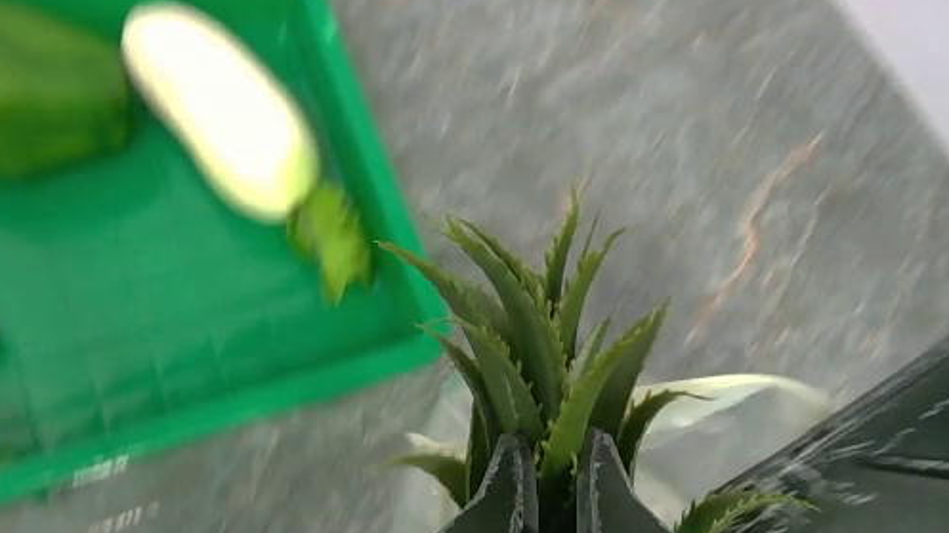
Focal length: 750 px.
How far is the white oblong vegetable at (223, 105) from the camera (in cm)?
36.3
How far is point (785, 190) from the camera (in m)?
0.476
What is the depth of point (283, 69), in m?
0.414
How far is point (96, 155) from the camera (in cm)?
36.7
